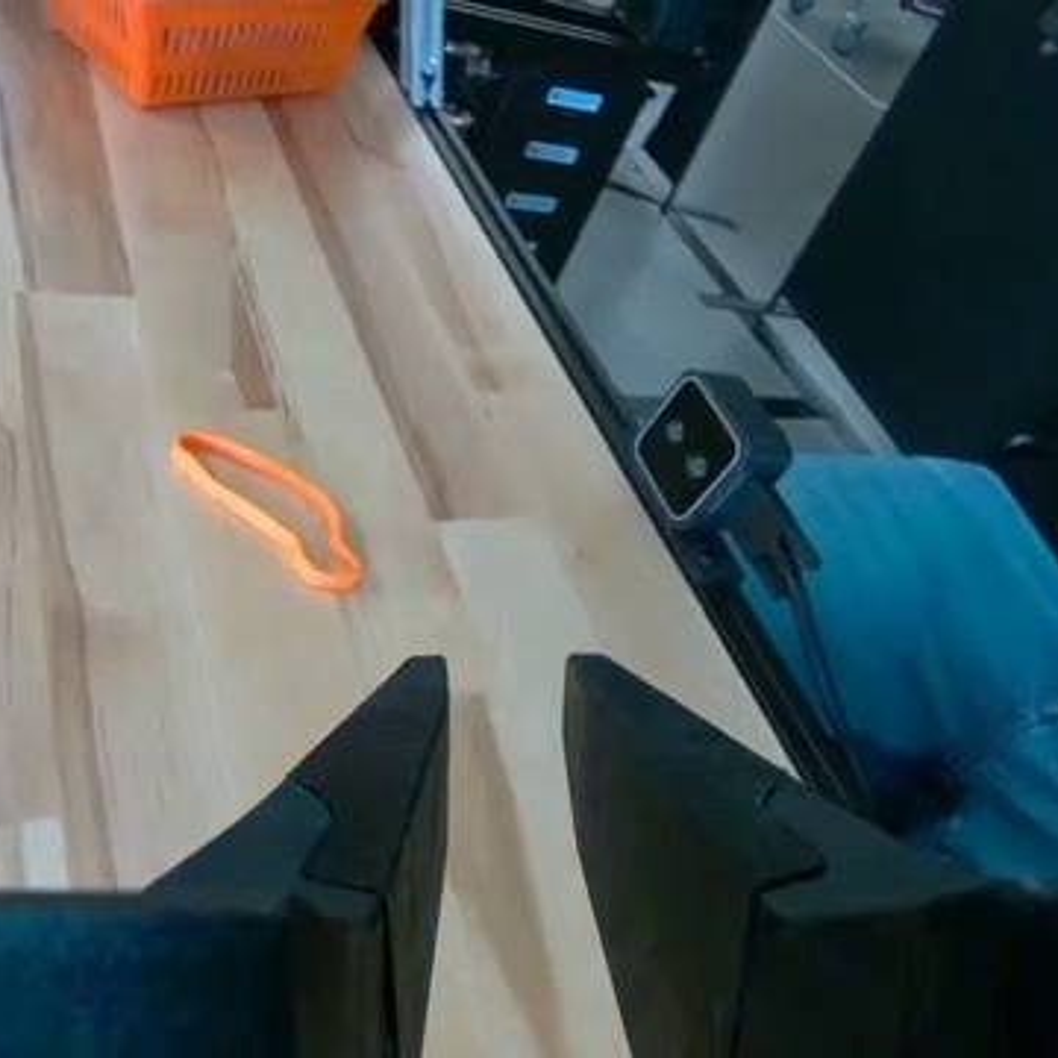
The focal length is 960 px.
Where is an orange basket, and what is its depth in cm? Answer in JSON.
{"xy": [183, 48], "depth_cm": 44.8}
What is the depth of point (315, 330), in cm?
39.0
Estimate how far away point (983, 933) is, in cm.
3.9
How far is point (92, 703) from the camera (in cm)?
25.5
